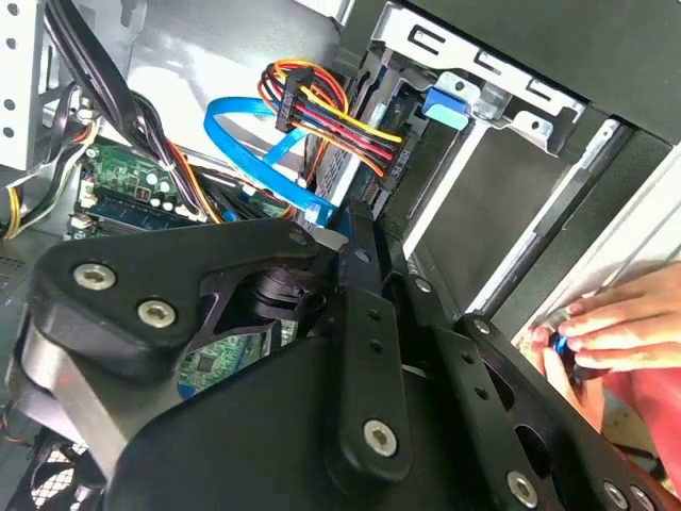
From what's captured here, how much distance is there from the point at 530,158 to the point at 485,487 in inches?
7.58

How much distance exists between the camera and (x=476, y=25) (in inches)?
5.17

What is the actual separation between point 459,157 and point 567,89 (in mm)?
44

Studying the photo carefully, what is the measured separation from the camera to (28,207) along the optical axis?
1.027ft

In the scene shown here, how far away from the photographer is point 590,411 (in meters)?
0.441

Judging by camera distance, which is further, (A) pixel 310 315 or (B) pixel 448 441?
(A) pixel 310 315

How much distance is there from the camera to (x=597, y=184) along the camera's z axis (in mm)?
162

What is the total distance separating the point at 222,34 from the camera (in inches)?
10.94

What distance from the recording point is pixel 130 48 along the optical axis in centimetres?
22.6

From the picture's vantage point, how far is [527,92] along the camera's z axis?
5.80 inches

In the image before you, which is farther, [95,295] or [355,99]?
[355,99]

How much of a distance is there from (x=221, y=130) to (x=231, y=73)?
0.489 feet

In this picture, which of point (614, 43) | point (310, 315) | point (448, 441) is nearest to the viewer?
point (448, 441)

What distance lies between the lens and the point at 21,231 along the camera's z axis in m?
0.315

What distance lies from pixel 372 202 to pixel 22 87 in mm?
132

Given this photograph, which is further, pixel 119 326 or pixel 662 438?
pixel 662 438

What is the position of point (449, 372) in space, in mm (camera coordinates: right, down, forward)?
(23, 24, 86)

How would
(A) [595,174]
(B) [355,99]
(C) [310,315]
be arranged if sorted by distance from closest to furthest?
(C) [310,315], (A) [595,174], (B) [355,99]

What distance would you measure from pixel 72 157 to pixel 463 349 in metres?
0.301

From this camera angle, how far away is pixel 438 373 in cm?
9.0

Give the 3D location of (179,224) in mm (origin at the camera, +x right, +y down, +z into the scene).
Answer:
(-120, -22, 317)

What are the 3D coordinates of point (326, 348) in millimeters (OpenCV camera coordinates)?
(-2, 19, 85)

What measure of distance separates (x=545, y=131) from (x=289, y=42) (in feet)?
0.625
